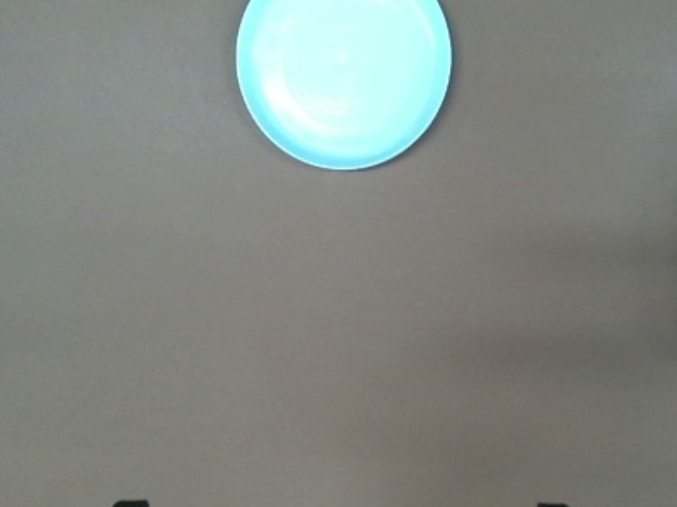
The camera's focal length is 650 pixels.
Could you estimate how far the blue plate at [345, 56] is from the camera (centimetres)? The camera is 57.9 centimetres from the blue plate at [345, 56].
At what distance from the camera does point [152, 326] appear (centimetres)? About 64.2 centimetres.
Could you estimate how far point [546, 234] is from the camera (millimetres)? It's 586 millimetres away.
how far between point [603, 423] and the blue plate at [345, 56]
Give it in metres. I get 0.420 metres.
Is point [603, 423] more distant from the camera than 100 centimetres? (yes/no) no
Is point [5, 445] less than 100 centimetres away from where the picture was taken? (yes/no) yes
